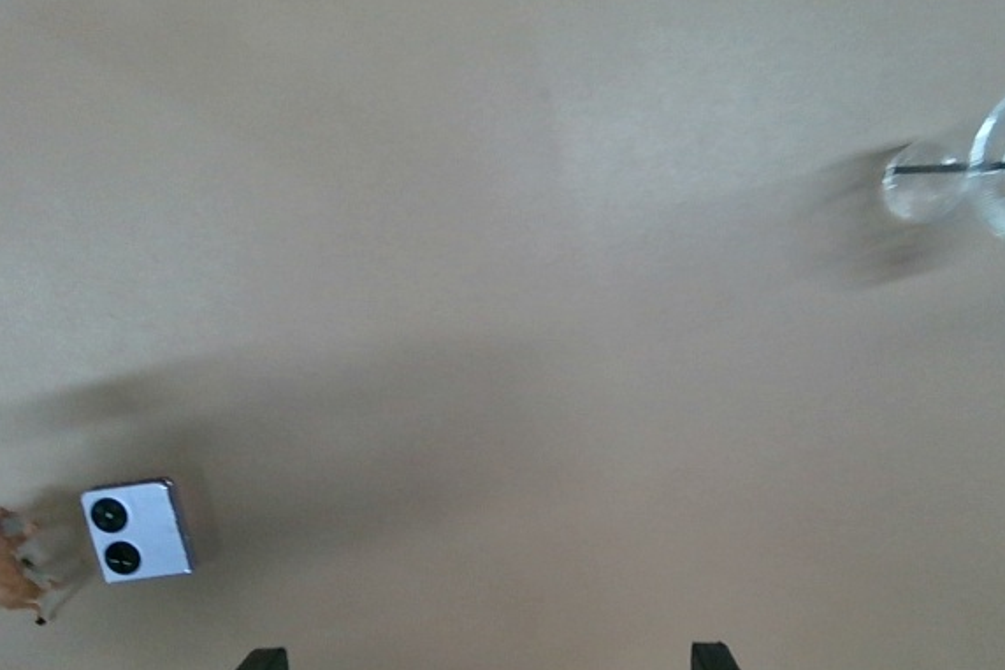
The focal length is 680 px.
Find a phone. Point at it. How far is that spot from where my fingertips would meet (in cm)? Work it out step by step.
Where the fingertips would meet: at (491, 656), depth ~ 16.4 cm
Phone: at (136, 521), depth ~ 56.9 cm
Ahead = object depth - fingertip depth = 56.9 - 16.4 = 40.5 cm
Right of the fingertips ~ -32.7 cm
Down from the fingertips ~ 3.5 cm
Total distance = sqrt(ahead**2 + right**2 + down**2) = sqrt(40.5**2 + (-32.7)**2 + 3.5**2) = 52.2 cm
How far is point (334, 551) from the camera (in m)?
0.593
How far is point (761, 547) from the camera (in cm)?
59.3
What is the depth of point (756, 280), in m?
0.541
